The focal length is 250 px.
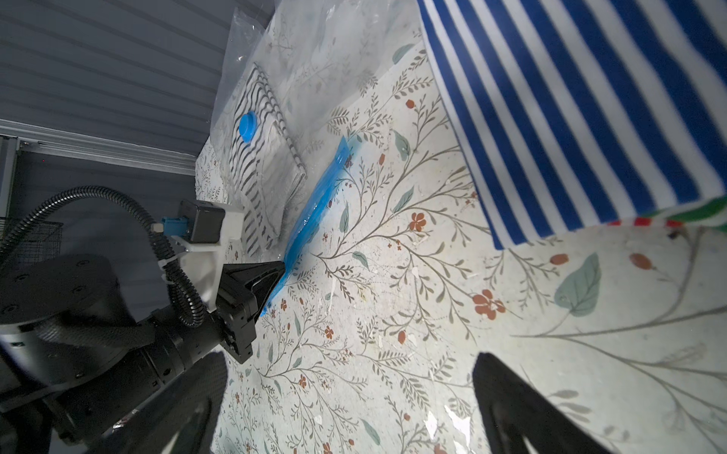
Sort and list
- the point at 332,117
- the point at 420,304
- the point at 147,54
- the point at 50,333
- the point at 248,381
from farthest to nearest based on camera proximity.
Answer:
the point at 147,54
the point at 248,381
the point at 332,117
the point at 420,304
the point at 50,333

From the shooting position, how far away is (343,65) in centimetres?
29.0

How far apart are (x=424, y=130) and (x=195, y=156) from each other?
83.3 cm

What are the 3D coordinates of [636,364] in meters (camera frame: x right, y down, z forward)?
(0.138, 0.064, 0.123)

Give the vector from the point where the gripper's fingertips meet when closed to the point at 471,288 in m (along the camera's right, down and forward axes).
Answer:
(0.084, -0.007, 0.085)

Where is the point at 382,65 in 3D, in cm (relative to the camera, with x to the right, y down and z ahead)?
(3.0, -14.3, 24.8)

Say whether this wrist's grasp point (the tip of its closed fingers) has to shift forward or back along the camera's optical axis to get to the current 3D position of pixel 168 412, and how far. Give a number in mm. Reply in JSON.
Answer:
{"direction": "back", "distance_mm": 27}

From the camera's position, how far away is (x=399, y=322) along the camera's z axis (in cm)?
22.3

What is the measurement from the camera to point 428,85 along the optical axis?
8.33 inches

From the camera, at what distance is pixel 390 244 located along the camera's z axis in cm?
23.4

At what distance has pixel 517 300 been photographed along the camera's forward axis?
0.525 ft

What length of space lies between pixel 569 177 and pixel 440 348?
0.145m

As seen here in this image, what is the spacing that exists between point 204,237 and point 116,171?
0.739 meters

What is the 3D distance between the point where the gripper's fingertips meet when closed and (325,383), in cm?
23.5

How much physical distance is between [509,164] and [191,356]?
267 mm

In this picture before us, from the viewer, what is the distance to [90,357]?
0.160m

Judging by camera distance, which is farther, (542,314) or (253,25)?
(253,25)

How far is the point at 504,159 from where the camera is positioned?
0.358 feet

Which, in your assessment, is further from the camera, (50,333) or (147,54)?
(147,54)

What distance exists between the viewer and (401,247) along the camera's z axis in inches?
8.85

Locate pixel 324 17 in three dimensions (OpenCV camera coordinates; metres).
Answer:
(-0.034, -0.239, 0.318)

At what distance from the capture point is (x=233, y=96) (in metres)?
0.547

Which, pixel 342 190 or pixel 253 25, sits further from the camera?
pixel 253 25

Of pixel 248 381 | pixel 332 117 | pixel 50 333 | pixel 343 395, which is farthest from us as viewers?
pixel 248 381

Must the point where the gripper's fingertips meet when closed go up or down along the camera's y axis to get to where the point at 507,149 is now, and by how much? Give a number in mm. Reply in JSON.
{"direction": "up", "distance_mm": 80}

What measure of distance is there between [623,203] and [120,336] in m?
0.275

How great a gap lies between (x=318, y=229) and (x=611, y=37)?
0.886 feet
